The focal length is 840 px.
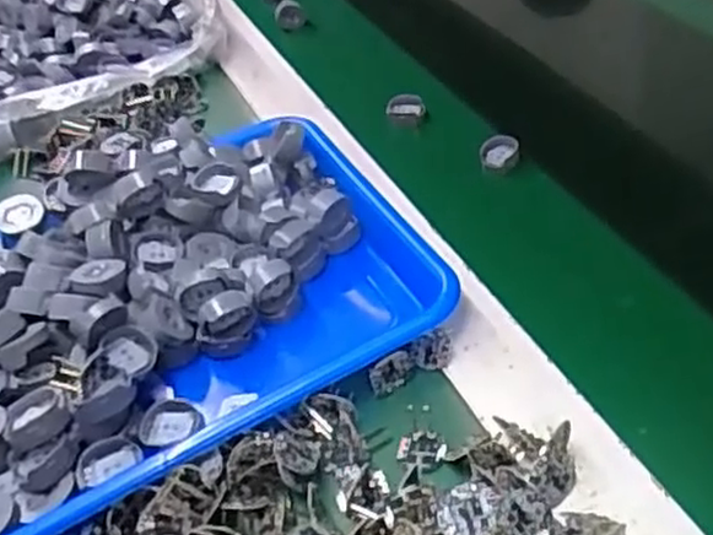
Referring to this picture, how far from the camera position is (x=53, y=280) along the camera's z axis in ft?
1.644

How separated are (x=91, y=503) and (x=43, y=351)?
101 millimetres

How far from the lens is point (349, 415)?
16.72 inches

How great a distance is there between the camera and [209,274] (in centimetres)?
49.3

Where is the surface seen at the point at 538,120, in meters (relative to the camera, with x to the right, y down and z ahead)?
(0.304, -0.245, 1.369)

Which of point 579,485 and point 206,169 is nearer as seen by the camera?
point 579,485

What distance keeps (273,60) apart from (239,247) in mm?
265

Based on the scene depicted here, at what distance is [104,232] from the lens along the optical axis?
0.514 m

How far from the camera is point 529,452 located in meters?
0.389

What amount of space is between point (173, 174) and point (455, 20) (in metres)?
1.125

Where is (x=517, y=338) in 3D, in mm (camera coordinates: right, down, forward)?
(88, 38, 458)

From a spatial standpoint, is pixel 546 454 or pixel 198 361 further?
pixel 198 361

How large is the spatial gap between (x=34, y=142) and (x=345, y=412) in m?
0.388

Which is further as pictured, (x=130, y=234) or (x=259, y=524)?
(x=130, y=234)

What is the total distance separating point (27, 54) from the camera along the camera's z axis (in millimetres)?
733

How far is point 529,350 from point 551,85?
3.324 feet

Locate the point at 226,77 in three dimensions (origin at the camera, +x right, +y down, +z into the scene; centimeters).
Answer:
(-11.0, -16.5, 73.8)

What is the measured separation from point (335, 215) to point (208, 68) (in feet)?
0.943

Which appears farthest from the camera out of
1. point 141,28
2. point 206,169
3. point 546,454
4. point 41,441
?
point 141,28

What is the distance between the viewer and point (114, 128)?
66.5 cm

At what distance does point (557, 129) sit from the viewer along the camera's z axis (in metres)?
1.365

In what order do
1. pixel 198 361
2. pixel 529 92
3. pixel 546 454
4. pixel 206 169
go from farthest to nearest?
pixel 529 92 → pixel 206 169 → pixel 198 361 → pixel 546 454

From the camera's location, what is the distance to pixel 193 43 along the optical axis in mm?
710
